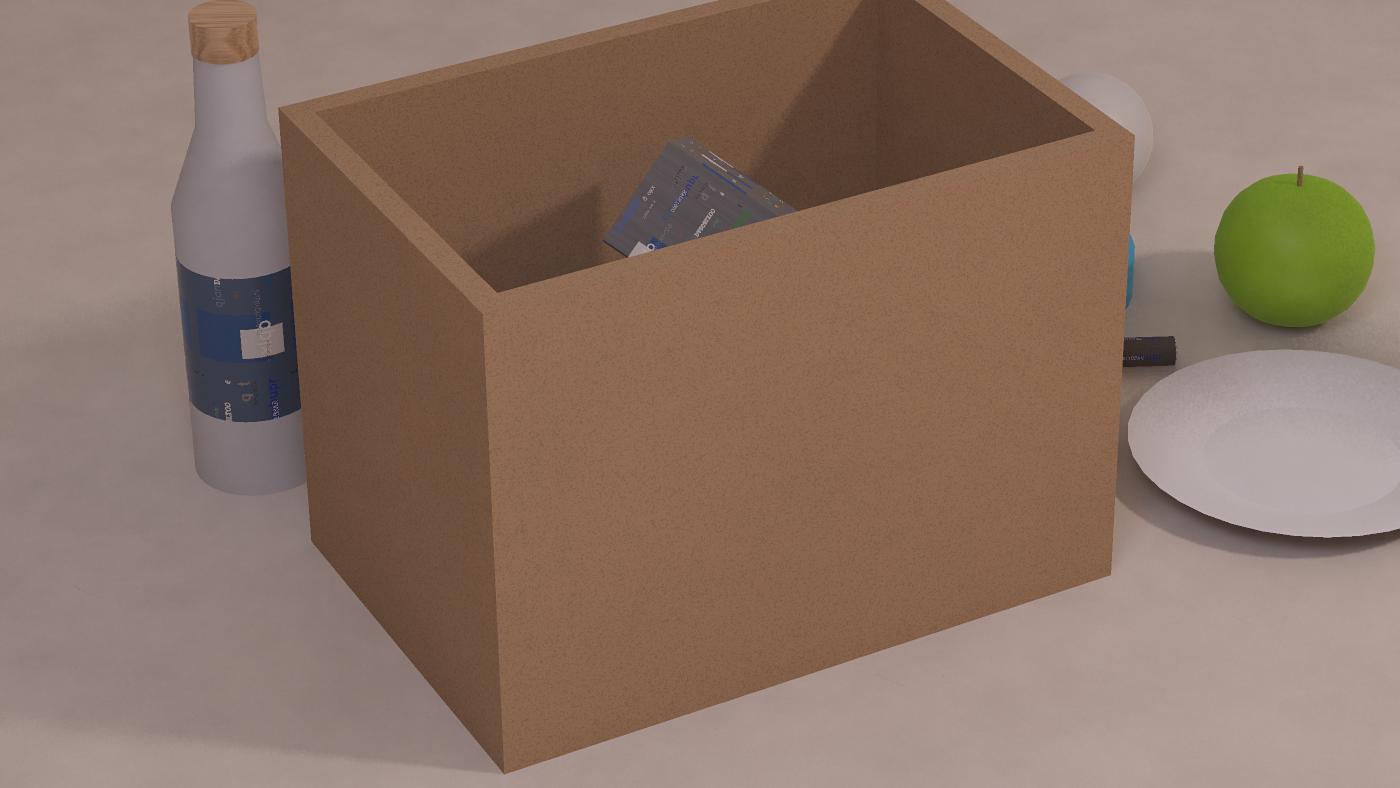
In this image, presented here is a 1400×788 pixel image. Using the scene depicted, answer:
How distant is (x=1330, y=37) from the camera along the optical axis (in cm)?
215.1

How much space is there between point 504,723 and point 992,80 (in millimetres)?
352

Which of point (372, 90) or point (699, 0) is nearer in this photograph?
point (372, 90)

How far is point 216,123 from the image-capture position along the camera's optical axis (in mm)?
1669

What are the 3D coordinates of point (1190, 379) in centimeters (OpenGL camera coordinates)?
(23.3, 0.7, -180.7)

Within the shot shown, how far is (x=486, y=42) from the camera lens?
7.077 ft

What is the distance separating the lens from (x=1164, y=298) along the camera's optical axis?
190.0cm

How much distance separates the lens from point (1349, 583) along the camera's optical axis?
1.682 m

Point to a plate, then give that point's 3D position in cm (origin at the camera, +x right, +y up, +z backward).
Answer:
[1277, 441], at (27.0, -2.2, -177.6)

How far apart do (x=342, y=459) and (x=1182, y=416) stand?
405mm

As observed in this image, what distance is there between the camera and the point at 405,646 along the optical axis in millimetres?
1640

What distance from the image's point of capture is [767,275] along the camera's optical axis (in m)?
1.514

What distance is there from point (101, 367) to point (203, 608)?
0.221 m

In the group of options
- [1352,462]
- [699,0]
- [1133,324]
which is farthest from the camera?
[699,0]

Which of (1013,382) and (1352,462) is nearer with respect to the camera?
(1013,382)

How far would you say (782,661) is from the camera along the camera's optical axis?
5.302ft

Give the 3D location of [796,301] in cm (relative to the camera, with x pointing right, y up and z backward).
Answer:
(3.9, 3.7, -152.8)

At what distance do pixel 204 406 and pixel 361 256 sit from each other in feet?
0.676
